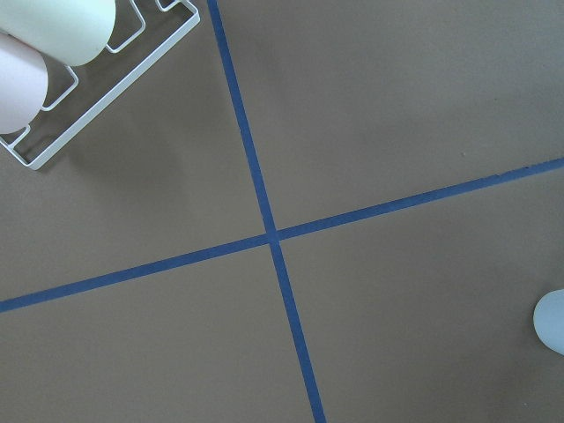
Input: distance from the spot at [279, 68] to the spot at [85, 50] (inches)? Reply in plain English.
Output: Straight-line distance, the spot at [279, 68] to the spot at [85, 50]: 7.2 inches.
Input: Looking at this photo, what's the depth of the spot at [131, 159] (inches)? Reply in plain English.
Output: The spot at [131, 159] is at a depth of 15.7 inches.
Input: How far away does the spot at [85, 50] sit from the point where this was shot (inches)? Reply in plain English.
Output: Seen from the camera, the spot at [85, 50] lies at a depth of 12.4 inches.
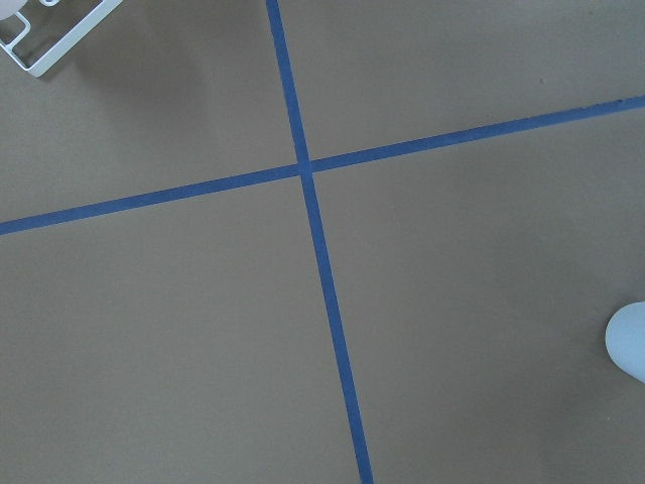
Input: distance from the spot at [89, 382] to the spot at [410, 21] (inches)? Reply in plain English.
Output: Straight-line distance, the spot at [89, 382] to the spot at [410, 21]: 15.6 inches.
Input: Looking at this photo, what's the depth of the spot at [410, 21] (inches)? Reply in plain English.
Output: The spot at [410, 21] is at a depth of 15.3 inches.
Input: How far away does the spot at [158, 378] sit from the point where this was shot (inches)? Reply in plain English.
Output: Seen from the camera, the spot at [158, 378] lies at a depth of 15.0 inches.
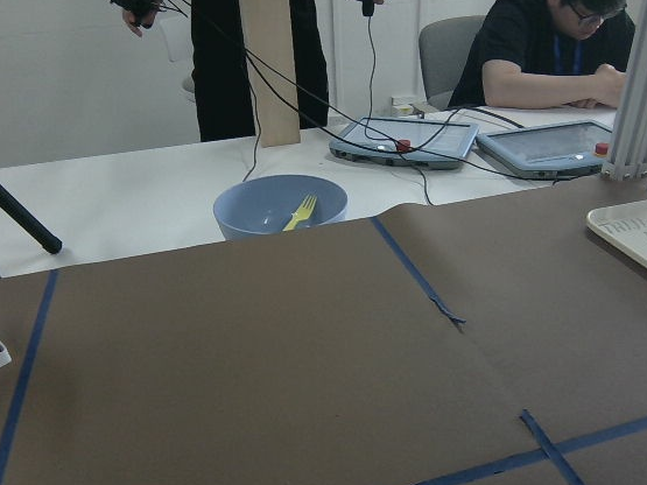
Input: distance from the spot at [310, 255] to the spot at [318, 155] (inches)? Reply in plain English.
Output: Straight-line distance, the spot at [310, 255] to the spot at [318, 155]: 22.9 inches.
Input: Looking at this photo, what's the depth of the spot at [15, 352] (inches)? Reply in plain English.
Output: The spot at [15, 352] is at a depth of 20.4 inches.
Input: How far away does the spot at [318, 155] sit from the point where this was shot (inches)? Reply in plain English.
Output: Seen from the camera, the spot at [318, 155] lies at a depth of 46.8 inches.
